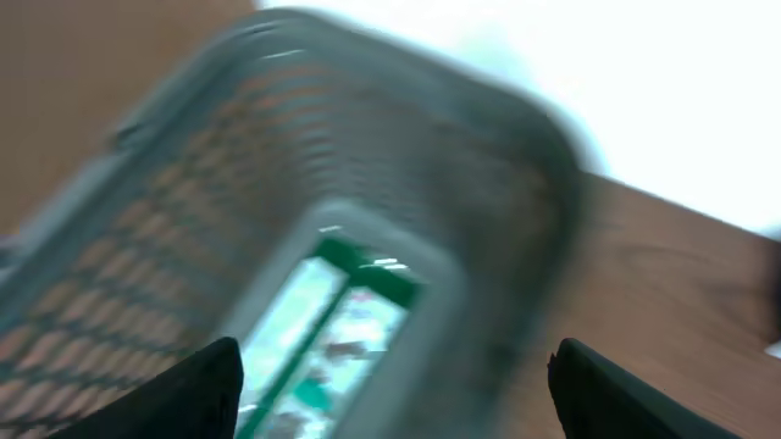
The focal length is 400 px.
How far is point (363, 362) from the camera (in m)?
0.427
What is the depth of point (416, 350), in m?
0.434
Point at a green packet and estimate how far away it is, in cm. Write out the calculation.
Pixel: (319, 343)
Endpoints: (263, 313), (365, 381)
Size in the image = √((365 − 263)² + (381 − 313)²) = 123 px
Actual size ≈ 13.9 cm
Distance from the camera = focal length × actual size / size in the image = 400 × 13.9 / 123 = 45.2 cm
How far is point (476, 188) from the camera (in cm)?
35.2
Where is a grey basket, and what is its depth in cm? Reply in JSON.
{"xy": [308, 116], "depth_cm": 38.9}
